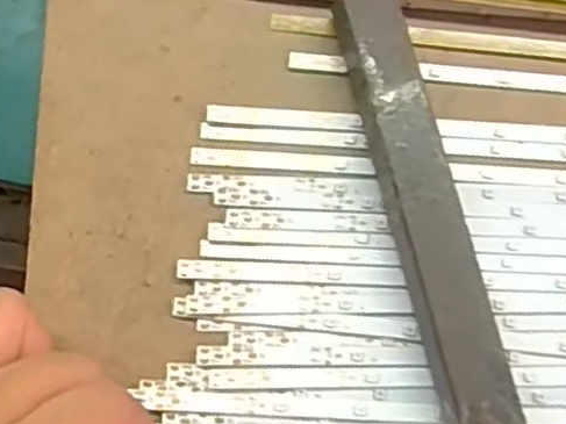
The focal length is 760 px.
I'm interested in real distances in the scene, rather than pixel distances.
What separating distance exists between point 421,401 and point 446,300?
0.036m

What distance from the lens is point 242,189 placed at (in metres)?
0.261

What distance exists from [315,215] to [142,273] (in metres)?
0.062

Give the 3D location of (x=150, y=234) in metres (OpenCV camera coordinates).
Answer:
(-0.045, 0.007, 0.258)

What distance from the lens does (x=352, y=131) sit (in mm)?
269

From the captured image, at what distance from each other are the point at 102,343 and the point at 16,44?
11.0 cm

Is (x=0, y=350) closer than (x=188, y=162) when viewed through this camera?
Yes

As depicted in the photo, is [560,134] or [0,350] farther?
[560,134]

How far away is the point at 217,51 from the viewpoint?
0.878 feet

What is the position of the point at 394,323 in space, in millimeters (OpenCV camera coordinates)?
(36, 36, 261)

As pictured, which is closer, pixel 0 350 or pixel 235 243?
pixel 0 350

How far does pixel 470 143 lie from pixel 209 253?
0.320ft

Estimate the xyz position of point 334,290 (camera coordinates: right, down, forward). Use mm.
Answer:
(16, 25, 260)

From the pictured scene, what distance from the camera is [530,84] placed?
27.8cm

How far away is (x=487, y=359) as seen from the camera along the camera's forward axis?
9.70 inches

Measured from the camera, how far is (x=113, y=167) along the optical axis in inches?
10.21

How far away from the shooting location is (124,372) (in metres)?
0.253

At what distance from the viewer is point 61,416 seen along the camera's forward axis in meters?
0.206

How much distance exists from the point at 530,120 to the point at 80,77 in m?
0.159

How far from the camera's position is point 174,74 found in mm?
265

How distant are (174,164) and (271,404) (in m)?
0.084
